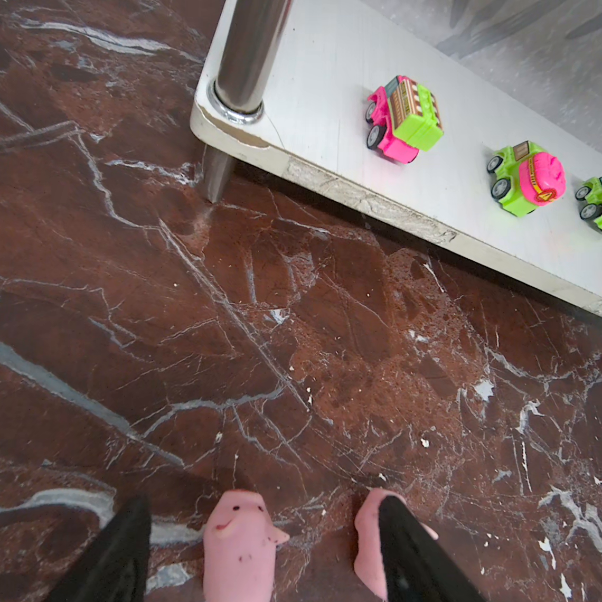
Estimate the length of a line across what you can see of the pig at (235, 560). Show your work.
True span ≈ 3.0 cm
Edges: (204, 551), (273, 572)
Span in pixels = √((273 − 204)² + (572 − 551)²) = 72 px
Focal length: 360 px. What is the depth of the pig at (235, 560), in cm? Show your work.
Distance = focal length × true span ÷ span in pixels = 360 × 3.0 ÷ 72 = 15.0 cm
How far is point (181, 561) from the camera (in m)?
0.160
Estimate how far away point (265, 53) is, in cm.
16.0
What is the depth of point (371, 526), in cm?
17.9
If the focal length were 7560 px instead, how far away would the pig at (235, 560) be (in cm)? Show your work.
Distance = focal length × true span ÷ span in pixels = 7560 × 3.0 ÷ 72 = 315.0 cm
